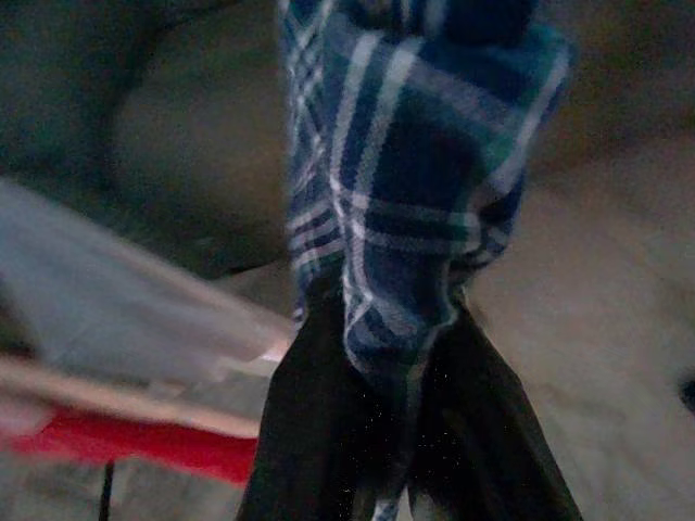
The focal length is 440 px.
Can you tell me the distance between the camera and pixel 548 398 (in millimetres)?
695

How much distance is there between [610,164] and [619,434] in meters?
0.539

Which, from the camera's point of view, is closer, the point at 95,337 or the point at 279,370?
the point at 279,370

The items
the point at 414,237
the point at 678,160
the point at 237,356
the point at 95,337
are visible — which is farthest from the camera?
the point at 678,160

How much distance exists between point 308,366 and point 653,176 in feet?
3.374

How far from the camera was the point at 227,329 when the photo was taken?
54.4cm

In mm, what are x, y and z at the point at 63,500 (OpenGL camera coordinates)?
(-603, -513, -931)

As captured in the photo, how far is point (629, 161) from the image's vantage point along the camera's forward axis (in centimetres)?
88.7

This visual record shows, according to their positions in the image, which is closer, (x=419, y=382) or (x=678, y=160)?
(x=419, y=382)

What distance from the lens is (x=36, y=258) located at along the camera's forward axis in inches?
15.08

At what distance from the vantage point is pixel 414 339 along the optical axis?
60mm

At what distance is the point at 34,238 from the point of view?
375 millimetres

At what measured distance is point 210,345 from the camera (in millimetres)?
543

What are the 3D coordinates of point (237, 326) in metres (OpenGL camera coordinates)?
(-0.138, -0.083, -0.550)

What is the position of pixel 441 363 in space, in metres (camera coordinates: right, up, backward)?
(0.013, -0.015, -0.063)

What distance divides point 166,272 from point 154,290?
2.2 cm

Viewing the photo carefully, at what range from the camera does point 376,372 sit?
0.198 ft

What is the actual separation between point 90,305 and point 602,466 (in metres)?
0.699

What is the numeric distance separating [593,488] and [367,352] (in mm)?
731

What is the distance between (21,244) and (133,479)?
0.723m

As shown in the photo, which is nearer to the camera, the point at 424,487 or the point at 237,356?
the point at 424,487

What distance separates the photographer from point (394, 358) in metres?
0.060

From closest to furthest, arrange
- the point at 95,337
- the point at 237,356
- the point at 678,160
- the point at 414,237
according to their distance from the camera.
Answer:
the point at 414,237, the point at 95,337, the point at 237,356, the point at 678,160
